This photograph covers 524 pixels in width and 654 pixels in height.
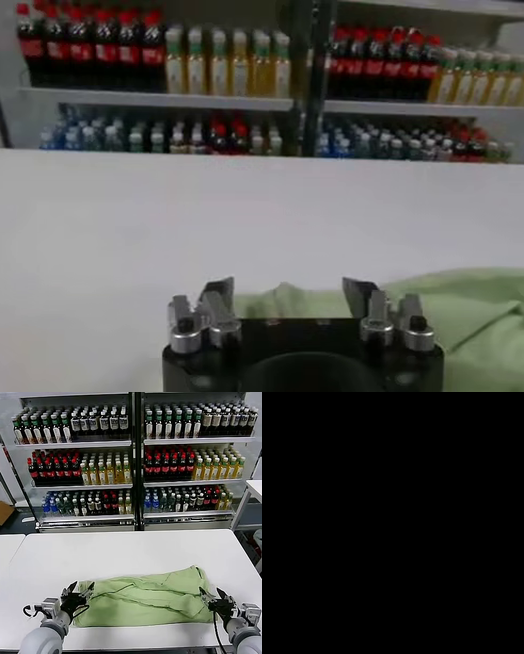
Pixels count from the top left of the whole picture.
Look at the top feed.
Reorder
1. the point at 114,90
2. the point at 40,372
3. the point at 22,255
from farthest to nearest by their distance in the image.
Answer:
the point at 114,90
the point at 22,255
the point at 40,372

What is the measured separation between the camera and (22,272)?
1.015ft

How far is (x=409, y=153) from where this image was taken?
4.613 ft

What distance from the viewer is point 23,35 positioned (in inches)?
42.93

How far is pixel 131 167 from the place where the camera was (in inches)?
19.80

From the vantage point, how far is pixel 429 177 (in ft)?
1.827

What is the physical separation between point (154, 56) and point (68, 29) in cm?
25.9

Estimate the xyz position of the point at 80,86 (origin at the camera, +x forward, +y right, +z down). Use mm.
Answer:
(1161, -592, -357)

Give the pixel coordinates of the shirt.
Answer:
(483, 321)

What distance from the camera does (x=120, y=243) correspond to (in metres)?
0.355

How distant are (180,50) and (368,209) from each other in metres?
0.963

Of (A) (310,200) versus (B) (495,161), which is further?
(B) (495,161)

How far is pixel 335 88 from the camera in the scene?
128.1 centimetres

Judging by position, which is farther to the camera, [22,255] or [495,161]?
[495,161]

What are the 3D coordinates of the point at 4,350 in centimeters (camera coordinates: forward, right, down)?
(24.5, -18.0, 10.7)

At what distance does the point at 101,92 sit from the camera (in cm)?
114.8

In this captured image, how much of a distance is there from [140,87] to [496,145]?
1416 mm
